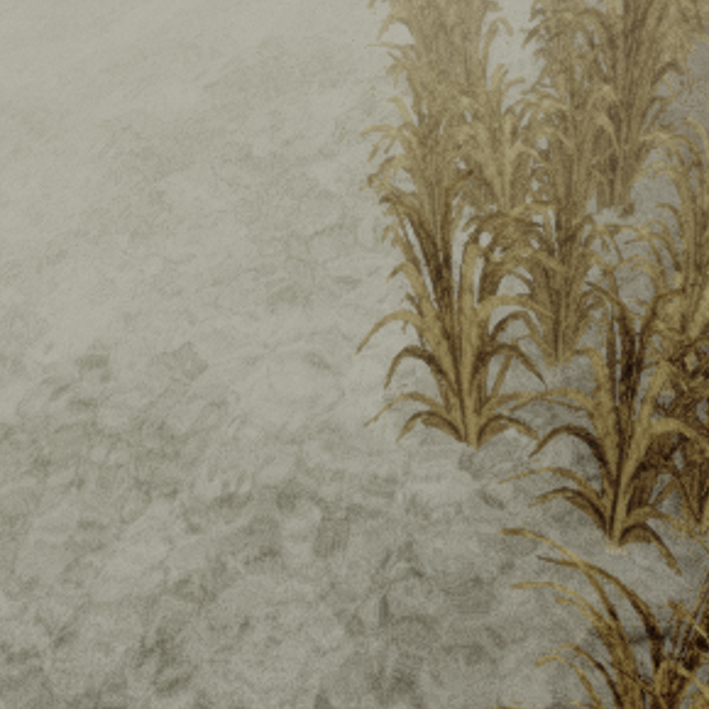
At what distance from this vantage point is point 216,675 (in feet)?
13.5

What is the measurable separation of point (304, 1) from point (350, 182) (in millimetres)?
4261

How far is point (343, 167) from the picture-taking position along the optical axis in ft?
23.8

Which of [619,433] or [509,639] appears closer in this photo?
[619,433]

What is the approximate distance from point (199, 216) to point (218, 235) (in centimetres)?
41

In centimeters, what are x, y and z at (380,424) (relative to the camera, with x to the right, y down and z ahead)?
(13, 45, 514)

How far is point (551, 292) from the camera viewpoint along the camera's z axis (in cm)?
473

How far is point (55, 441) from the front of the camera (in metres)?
5.36

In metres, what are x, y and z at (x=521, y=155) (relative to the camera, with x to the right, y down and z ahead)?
(1.04, -1.30, 5.38)

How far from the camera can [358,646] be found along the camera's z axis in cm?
415

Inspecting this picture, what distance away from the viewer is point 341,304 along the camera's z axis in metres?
5.97

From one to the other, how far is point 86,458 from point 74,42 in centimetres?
757

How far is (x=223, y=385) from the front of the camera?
5539mm

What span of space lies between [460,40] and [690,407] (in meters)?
4.50

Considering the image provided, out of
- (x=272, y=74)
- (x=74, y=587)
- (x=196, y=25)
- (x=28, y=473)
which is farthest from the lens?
(x=196, y=25)

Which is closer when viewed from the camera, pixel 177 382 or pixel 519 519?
pixel 519 519

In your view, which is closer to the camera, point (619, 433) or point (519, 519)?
point (619, 433)

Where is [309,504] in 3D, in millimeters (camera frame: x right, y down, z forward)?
(-299, 910, 4775)

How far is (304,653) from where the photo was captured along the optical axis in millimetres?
4151

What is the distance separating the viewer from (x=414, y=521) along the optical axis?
15.2ft

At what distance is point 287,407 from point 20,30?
9.08 metres

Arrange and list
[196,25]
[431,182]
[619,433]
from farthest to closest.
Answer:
[196,25] > [431,182] > [619,433]

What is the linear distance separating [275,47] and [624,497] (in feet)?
23.5
